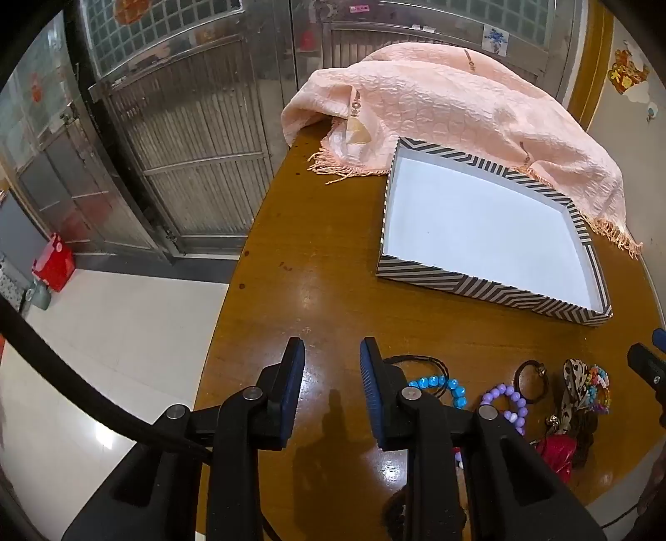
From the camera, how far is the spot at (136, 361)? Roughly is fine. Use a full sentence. The estimated depth of the spot at (136, 361) from the camera is 97 centimeters.
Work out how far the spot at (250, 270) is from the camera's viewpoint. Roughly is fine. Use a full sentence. The depth of the spot at (250, 270) is 26 centimeters.
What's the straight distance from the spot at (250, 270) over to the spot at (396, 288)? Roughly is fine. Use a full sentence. The real-world distance between the spot at (250, 270) and the spot at (396, 288) is approximately 15 centimeters.
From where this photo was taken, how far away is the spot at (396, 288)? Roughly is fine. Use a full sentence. The z-distance from the camera to the spot at (396, 288) is 24 centimeters.
